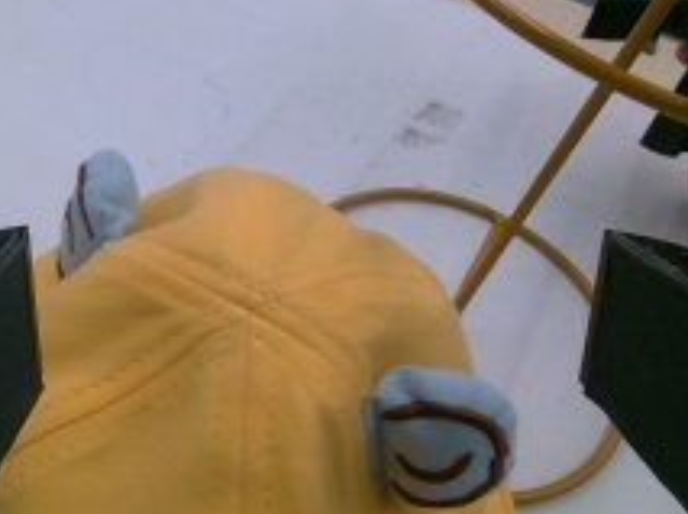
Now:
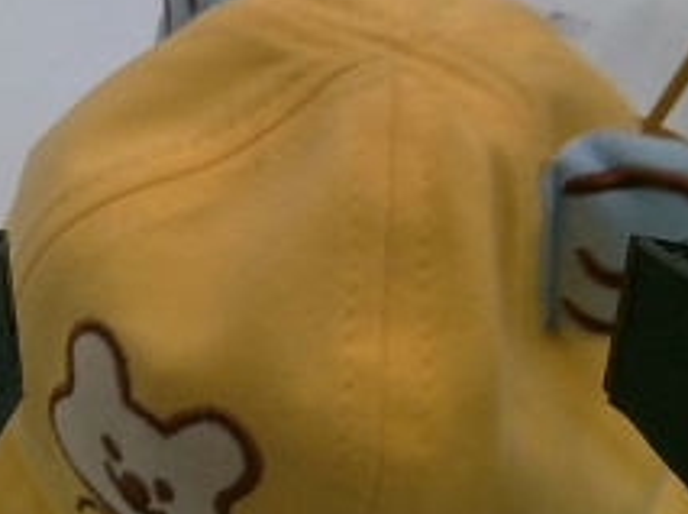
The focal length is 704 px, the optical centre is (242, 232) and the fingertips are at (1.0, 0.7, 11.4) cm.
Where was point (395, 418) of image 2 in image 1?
out of view
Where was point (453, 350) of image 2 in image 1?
out of view
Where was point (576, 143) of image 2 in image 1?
[391, 379]
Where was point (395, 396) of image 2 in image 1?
out of view
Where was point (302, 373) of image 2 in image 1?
out of view
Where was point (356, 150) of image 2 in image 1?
[217, 412]
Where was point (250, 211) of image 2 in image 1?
[138, 454]
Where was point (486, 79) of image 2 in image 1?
[318, 340]
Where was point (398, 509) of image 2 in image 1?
out of view
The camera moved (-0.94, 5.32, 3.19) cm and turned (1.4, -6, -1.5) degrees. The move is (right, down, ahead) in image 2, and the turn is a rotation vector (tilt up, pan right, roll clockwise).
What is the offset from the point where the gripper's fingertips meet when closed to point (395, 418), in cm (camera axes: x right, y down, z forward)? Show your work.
Match in image 1: out of view, so can't triangulate
Estimated depth ≈ 9.9 cm
Right of the camera = (x - centre x) × depth / focal length = (395 - 242) × 9.9 / 704 = 2.2 cm
Down from the camera = (y - centre y) × depth / focal length = (418 - 232) × 9.9 / 704 = 2.6 cm
From the fingertips = (right, down, depth) - fingertips = (2.2, 2.6, 9.9) - (1.0, 0.7, 11.4) = (1.2, 1.9, -1.5) cm
Would the fingertips close on that exact spot? maybe
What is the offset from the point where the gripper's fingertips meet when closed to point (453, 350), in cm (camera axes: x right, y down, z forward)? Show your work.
Match in image 1: out of view, so can't triangulate
Estimated depth ≈ 10.3 cm
Right of the camera = (x - centre x) × depth / focal length = (453 - 242) × 10.3 / 704 = 3.1 cm
Down from the camera = (y - centre y) × depth / focal length = (350 - 232) × 10.3 / 704 = 1.7 cm
From the fingertips = (right, down, depth) - fingertips = (3.1, 1.7, 10.3) - (1.0, 0.7, 11.4) = (2.1, 1.0, -1.1) cm
Would the fingertips close on that exact spot? maybe
